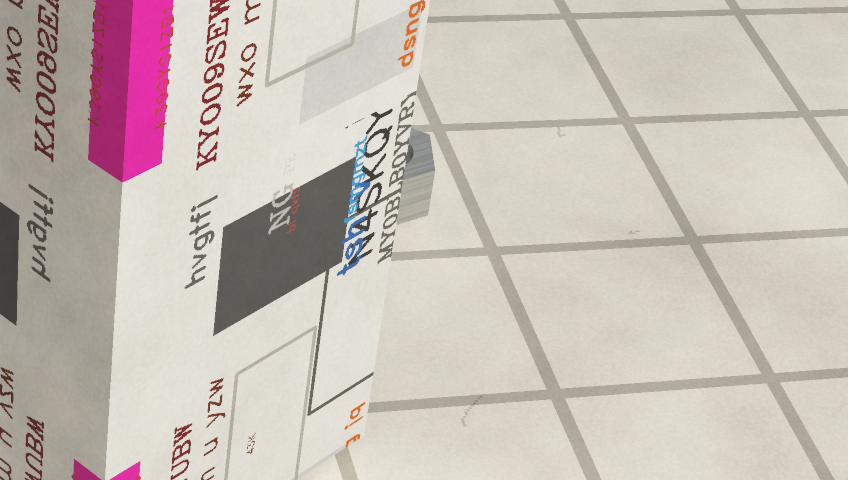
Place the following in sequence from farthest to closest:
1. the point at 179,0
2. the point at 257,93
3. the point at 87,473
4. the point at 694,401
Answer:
1. the point at 694,401
2. the point at 87,473
3. the point at 257,93
4. the point at 179,0

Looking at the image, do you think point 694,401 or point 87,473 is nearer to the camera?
point 87,473

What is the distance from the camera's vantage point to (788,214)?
552 millimetres

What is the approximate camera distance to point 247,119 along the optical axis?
0.375m

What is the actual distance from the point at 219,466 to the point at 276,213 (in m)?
0.057

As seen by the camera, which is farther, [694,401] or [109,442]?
[694,401]

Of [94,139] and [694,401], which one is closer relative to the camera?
[94,139]

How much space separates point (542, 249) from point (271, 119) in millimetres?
158

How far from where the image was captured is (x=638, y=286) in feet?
1.706

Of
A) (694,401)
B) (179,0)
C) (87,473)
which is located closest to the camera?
(179,0)

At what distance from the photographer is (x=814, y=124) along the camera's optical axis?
0.587m

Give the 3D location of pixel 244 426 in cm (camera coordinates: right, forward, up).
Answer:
(-3.4, 42.5, -3.6)

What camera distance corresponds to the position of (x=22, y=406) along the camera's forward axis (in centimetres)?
40.5

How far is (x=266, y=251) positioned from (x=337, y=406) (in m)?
0.060

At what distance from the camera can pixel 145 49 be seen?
1.131ft

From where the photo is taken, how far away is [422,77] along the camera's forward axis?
1.905 feet

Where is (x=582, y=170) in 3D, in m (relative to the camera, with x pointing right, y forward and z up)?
(0.040, 0.556, 0.017)

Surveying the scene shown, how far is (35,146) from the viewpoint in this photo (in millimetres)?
369

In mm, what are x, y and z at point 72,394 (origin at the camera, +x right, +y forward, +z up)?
(-62, 392, -27)

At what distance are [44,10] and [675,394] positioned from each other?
0.193 meters

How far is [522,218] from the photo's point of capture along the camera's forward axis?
0.536 meters

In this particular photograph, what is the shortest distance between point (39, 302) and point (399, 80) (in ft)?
0.253

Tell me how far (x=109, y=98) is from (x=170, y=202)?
0.087ft
